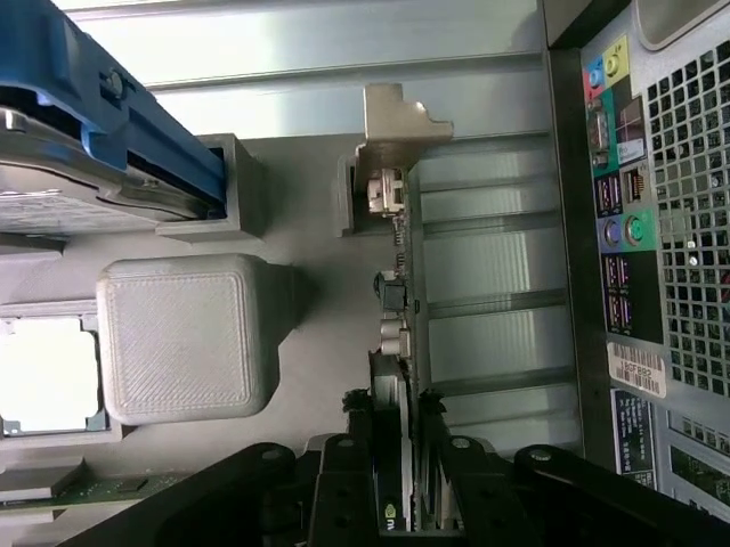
Prompt: From where the camera stands, is the bench at x=341, y=45 or the spot at x=143, y=154 closer? Format: JSON
Response: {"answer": "spot at x=143, y=154"}

Prompt: From where the camera is, is the spot at x=493, y=481 the more distant one compared to the spot at x=400, y=55? Format: JSON
Response: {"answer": false}

Prompt: What's the z-distance of the spot at x=199, y=452 from the camera, in millimetres? Format: JSON
Response: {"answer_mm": 214}

Prompt: distance from camera to the grey holder tray at x=302, y=201, in millimetres? Format: JSON
Response: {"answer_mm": 213}

Prompt: The spot at x=224, y=83: how much farther than the spot at x=703, y=317, in millimetres? Format: JSON
Response: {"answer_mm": 64}

